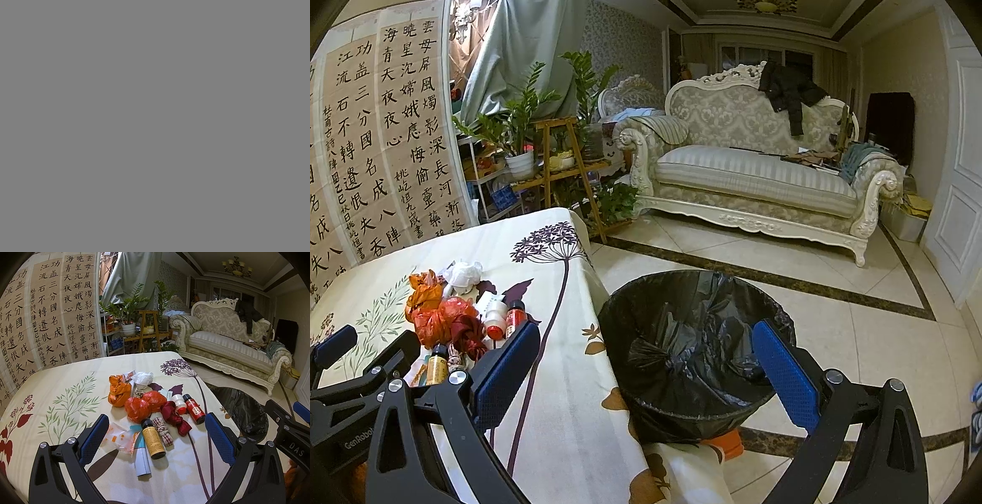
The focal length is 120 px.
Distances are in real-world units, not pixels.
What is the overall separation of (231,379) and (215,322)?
1.03 metres

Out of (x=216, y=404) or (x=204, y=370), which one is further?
(x=204, y=370)

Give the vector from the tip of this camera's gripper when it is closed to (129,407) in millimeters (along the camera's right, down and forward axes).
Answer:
(-47, 8, 67)

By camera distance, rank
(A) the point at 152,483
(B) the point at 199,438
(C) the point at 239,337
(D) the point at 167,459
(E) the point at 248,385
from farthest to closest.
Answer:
(C) the point at 239,337 → (E) the point at 248,385 → (B) the point at 199,438 → (D) the point at 167,459 → (A) the point at 152,483

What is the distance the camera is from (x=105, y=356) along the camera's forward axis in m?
1.11

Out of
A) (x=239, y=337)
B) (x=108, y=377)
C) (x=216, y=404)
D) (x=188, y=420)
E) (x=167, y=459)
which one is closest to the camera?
(x=167, y=459)

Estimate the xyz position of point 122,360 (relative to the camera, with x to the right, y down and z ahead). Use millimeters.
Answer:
(-129, -84, 433)

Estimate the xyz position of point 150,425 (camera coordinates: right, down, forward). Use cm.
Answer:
(-1.1, 7.3, 19.2)

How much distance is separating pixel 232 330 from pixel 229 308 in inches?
16.67

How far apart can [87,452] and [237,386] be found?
1674mm

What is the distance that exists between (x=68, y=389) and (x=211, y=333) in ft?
5.72

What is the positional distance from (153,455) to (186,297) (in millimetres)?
5164

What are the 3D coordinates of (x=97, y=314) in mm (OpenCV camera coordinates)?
(-527, -610, 844)

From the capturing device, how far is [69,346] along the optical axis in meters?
0.75

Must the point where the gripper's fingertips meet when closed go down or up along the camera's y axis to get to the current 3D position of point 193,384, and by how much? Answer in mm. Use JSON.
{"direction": "up", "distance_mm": 30}

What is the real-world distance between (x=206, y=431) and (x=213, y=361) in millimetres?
1509

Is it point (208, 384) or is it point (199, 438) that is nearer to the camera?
point (199, 438)

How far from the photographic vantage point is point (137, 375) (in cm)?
28.7

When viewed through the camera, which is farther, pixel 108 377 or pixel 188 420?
pixel 108 377

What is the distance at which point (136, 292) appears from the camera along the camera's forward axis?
100.1cm

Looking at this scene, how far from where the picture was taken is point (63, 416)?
0.680 feet

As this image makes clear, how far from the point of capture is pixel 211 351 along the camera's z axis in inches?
55.77

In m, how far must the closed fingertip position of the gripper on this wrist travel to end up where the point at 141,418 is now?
0.08

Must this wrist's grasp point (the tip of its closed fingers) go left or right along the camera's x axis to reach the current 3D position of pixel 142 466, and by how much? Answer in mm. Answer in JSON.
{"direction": "left", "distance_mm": 21}

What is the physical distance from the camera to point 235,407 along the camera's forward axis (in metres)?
0.40

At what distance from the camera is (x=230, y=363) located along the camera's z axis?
1348mm

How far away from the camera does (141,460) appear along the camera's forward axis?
14.8 cm
